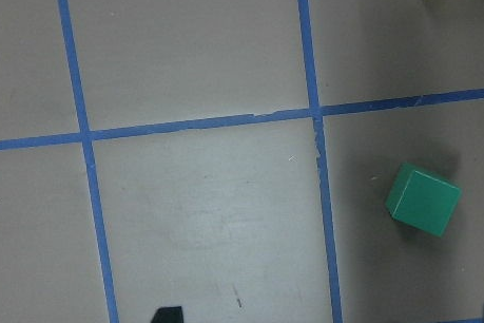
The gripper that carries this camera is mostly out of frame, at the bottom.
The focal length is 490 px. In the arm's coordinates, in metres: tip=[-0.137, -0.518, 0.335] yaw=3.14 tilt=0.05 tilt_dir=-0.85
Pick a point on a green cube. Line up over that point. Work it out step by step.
Green cube: pixel (421, 200)
Spot straight below the gripper: (318, 169)
Error right in the picture ≈ 0.094 m
Error up in the picture ≈ -0.023 m
Picture right, in the arm's axes = (cos(yaw), sin(yaw)) = (cos(3.14), sin(3.14)) = (-1.000, 0.002)
Picture up, in the arm's axes = (-sin(yaw), cos(yaw)) = (-0.002, -1.000)
Move = error right × picture right + error up × picture up = 0.094 × (-1.000, 0.002) + (-0.023) × (-0.002, -1.000) = (-0.094, 0.023) m
Target = tip + move = (-0.137, -0.518) + (-0.094, 0.023) = (-0.231, -0.495) m
Length of the move = √((-0.094)² + 0.023²) = 0.097 m
Lined up to begin with (within 0.02 m)? 0.097 ≥ 0.02, so no
